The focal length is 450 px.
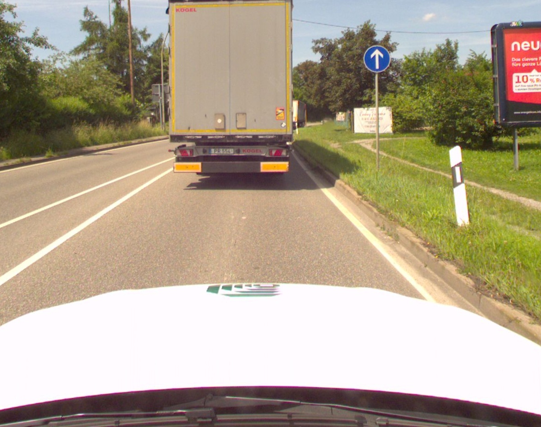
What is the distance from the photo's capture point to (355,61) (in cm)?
3487

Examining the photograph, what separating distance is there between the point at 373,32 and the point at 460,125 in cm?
1848

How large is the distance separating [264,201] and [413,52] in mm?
63416

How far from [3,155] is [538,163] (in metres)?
17.5

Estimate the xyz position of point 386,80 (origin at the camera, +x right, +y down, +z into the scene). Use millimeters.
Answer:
(9459, -10726, 36218)

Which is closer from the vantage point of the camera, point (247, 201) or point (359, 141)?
point (247, 201)

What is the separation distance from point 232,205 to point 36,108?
1402 centimetres

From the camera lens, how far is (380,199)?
6928 millimetres

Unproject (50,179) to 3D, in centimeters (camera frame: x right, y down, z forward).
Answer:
(-552, -83, 1093)

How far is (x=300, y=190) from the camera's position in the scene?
934 centimetres

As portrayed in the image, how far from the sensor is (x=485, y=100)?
17.2 m

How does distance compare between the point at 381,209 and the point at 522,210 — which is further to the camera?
the point at 522,210

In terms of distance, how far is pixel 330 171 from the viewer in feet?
36.6

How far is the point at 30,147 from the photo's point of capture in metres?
16.8

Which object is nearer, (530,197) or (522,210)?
(522,210)

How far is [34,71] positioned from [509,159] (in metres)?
17.0

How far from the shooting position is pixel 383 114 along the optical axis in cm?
3024

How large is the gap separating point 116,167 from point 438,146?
13.7 metres

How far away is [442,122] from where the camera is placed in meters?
18.9

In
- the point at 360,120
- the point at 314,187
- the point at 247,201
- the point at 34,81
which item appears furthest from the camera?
the point at 360,120

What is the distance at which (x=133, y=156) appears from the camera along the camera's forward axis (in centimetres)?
1724

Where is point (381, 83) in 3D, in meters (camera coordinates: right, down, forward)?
(8.39, -9.80, 33.82)

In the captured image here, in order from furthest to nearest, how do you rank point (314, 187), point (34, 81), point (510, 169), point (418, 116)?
point (418, 116) > point (34, 81) > point (510, 169) > point (314, 187)
